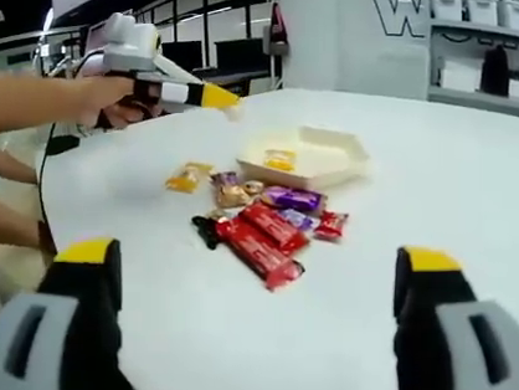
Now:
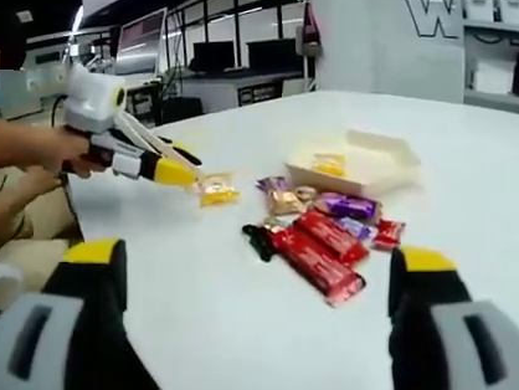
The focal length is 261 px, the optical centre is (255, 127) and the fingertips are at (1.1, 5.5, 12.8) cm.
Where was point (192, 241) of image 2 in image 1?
[149, 231]
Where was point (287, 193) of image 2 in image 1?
[235, 187]
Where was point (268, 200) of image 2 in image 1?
[217, 194]
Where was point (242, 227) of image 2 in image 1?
[192, 219]
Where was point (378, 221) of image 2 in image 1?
[321, 213]
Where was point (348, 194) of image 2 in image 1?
[293, 187]
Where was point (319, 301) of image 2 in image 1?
[259, 286]
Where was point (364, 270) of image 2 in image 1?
[303, 257]
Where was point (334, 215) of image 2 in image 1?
[278, 207]
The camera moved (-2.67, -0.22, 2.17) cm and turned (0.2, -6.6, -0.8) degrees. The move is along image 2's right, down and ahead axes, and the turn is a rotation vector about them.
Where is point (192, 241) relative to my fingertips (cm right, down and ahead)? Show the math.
In image 1: (149, 231)
Lens distortion: too large to triangulate
Estimated depth ≈ 24.8 cm
Right of the camera ≈ -6.7 cm
Down from the camera ≈ 11.8 cm
Offset = (right, down, depth) − fingertips = (-6.7, 11.8, 24.8) − (1.1, 5.5, 12.8) = (-7.8, 6.3, 12.0) cm
Would closing now pinch that exact spot? no
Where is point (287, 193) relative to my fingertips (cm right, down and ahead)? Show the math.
In image 1: (235, 187)
Lens distortion: small
Corrected for the turn = (235, 187) rotated by (-0.2, 6.6, 0.8) degrees = (264, 188)
Disparity in x = 264 − 287 = -23 px
Pixels from centre = 264 − 255 = 9 px
Depth = (focal length × move right − pixels from centre × move ahead) / disparity = (261 × (-2.67) − 9 × 2.17) / (-23) = (-696.87 − 19.53) / (-23) = -716.4 / (-23) = 31.1 cm
Right of the camera ≈ 3.9 cm
Down from the camera ≈ 8.0 cm
Offset = (right, down, depth) − fingertips = (3.9, 8.0, 31.1) − (1.1, 5.5, 12.8) = (2.8, 2.5, 18.3) cm
Would closing now pinch that exact spot? no
